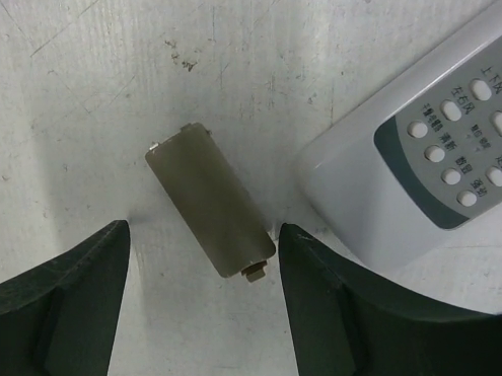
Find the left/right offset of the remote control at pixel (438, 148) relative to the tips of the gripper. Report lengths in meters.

right by 0.071 meters

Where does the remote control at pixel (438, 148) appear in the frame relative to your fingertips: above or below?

above

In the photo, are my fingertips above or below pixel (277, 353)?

above

